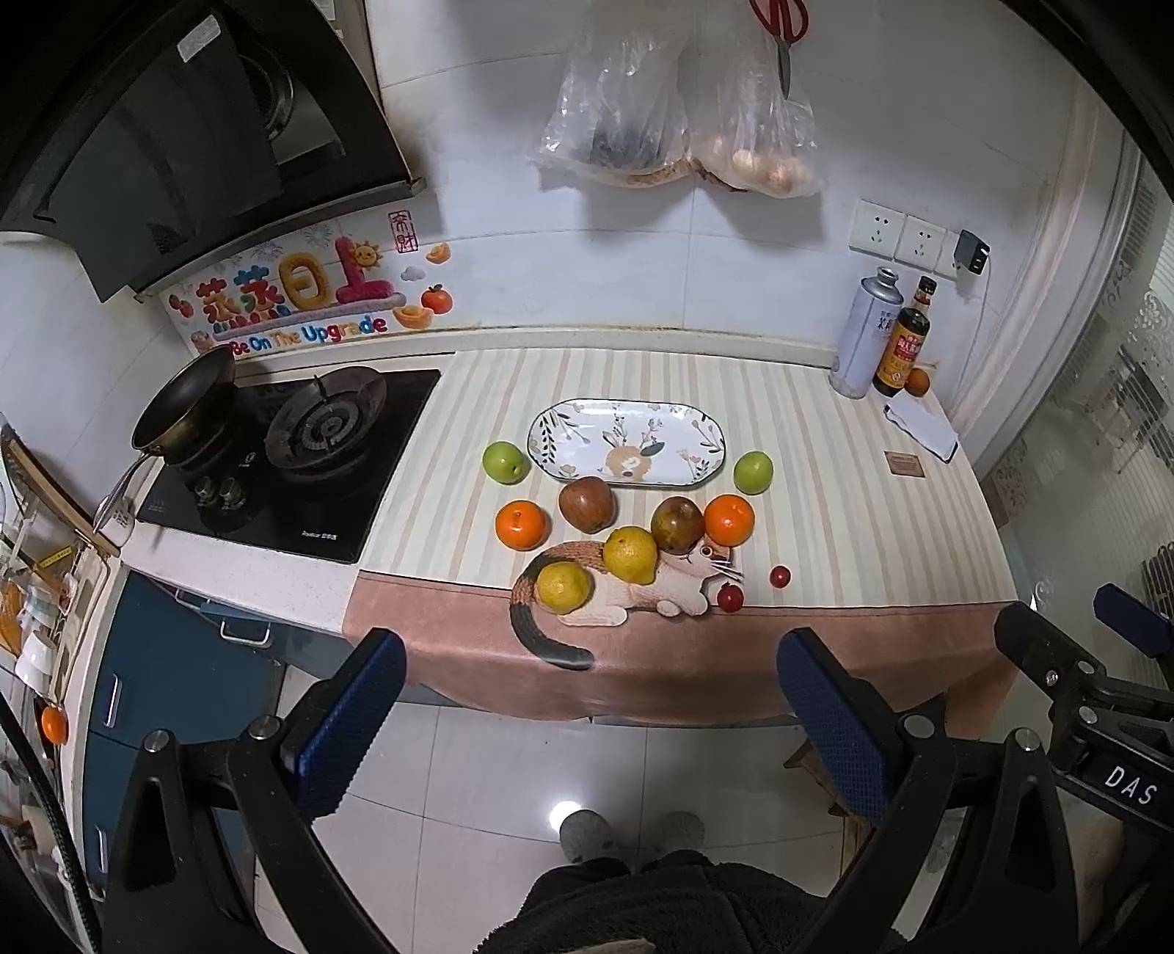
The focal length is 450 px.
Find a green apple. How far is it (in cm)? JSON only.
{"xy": [503, 461], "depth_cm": 59.1}
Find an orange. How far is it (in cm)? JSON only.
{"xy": [727, 514], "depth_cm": 52.9}
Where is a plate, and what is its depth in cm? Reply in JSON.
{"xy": [621, 442], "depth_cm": 65.5}
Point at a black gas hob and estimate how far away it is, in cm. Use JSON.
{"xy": [307, 498], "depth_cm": 62.5}
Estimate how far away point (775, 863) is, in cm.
85.0
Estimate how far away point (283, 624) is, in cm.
54.6
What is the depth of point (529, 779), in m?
1.050
